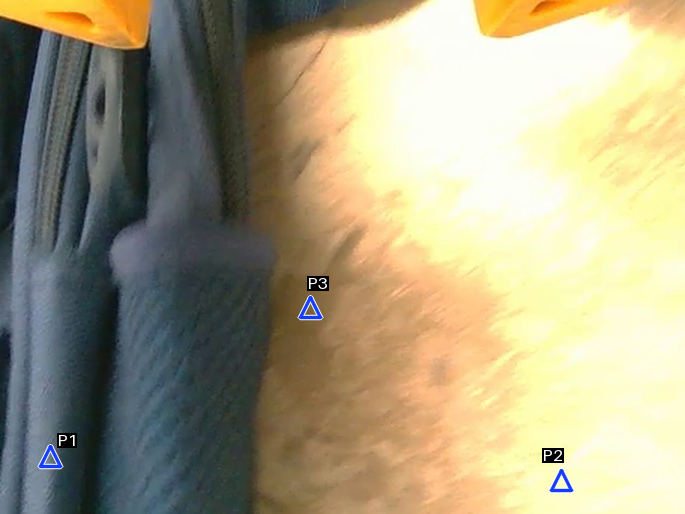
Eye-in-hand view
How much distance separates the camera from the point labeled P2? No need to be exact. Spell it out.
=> four inches
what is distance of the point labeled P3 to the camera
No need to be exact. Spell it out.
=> six inches
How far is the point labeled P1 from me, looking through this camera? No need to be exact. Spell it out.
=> four inches
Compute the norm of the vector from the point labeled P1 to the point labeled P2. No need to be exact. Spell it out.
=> four inches
